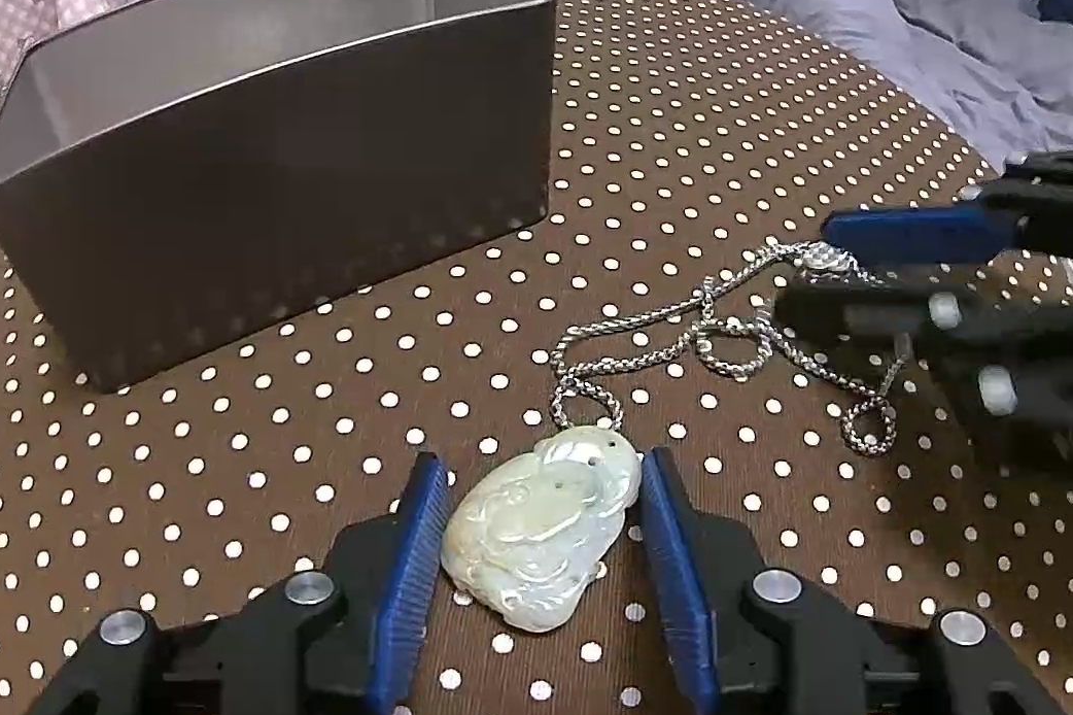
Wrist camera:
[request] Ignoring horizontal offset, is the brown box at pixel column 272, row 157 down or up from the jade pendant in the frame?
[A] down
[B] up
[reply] B
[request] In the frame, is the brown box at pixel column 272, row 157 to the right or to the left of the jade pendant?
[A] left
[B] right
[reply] A
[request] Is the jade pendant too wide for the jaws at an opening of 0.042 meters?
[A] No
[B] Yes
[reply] A
